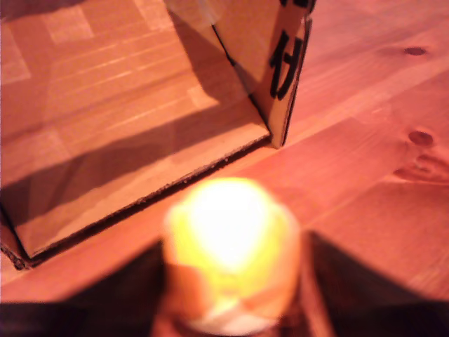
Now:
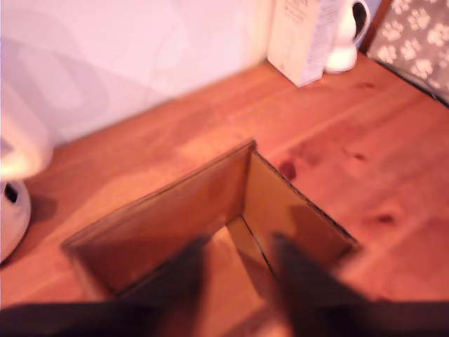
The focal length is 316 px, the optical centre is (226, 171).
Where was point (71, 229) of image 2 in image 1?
out of view
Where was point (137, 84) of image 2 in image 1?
out of view
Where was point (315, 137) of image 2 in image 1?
out of view
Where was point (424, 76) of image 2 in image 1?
out of view
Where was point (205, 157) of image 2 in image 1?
out of view
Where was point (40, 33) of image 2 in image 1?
out of view
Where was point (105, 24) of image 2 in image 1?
out of view
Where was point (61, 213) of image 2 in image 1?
out of view
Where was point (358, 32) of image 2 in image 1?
out of view
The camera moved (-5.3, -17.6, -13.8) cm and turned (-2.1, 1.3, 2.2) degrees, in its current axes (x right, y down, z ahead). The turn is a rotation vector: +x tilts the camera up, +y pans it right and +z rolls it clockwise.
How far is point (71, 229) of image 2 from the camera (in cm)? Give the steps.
Match in image 1: out of view, so can't triangulate
Estimated depth: about 38.2 cm
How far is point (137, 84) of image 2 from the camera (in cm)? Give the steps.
Match in image 1: out of view, so can't triangulate
Estimated depth: about 46.7 cm
